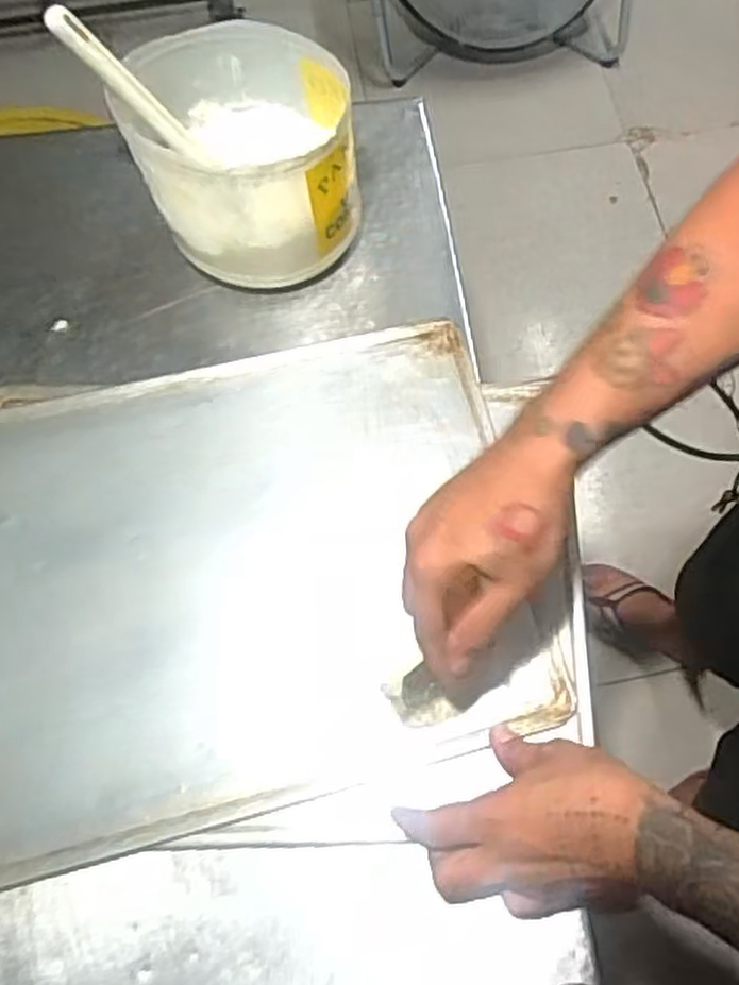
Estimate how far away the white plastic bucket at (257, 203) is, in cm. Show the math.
Endpoints: (237, 19), (237, 288)
Physical size ≈ 22.2 cm
Size in pixels = 288 − 19 = 269 px
Focal length ≈ 790 px
Depth = focal length × physical size / size in pixels = 790 × 22.2 / 269 = 65.2 cm
